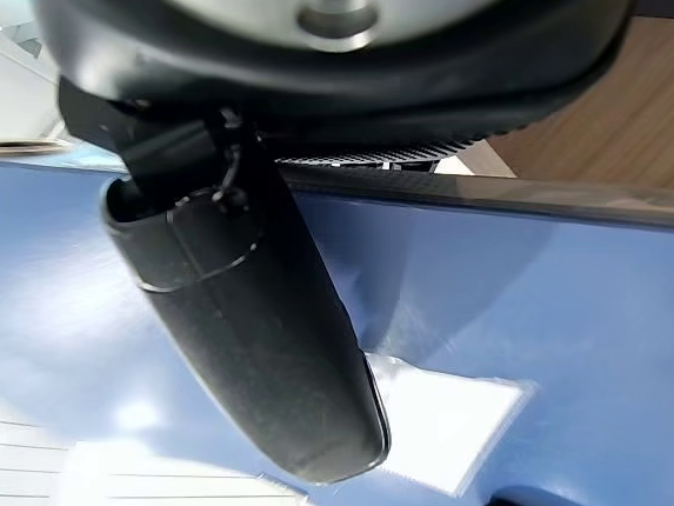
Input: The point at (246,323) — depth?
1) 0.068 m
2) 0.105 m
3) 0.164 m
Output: 1
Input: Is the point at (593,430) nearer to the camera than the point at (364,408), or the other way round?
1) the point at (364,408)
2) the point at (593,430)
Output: 1
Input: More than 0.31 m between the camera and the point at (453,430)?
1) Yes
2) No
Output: 2
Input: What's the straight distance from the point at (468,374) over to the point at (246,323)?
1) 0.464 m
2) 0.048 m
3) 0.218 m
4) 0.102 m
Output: 4
